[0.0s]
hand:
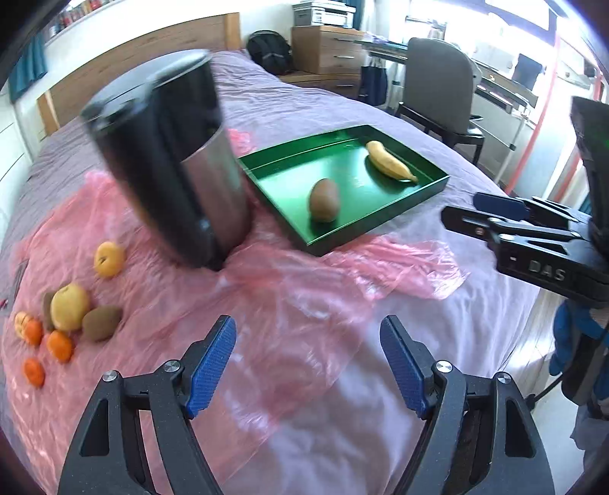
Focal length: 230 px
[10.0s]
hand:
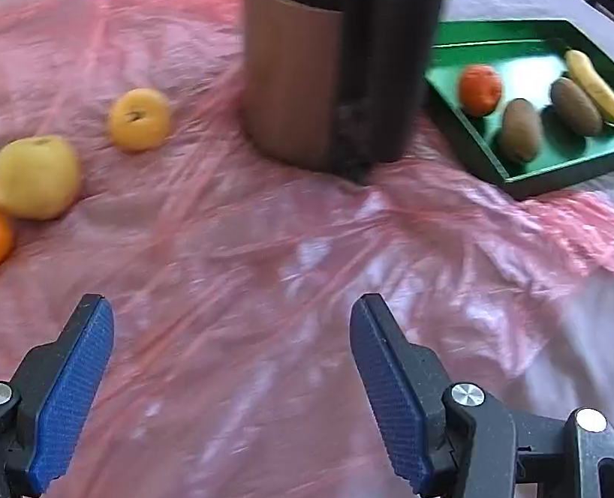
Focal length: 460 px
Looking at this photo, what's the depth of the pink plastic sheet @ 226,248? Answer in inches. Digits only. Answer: 11.5
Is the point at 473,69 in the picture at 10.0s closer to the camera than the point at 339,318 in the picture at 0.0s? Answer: No
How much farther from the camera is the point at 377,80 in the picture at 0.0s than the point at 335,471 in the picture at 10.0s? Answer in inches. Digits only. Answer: 42.8
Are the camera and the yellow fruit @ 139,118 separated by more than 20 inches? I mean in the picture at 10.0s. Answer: No
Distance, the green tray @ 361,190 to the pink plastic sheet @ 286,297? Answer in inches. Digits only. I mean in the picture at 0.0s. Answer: 8.6
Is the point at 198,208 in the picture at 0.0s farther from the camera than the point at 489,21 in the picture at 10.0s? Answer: No
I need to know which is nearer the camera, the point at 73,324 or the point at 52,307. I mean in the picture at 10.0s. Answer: point at 73,324
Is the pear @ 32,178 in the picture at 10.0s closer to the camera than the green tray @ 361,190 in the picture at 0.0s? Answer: Yes
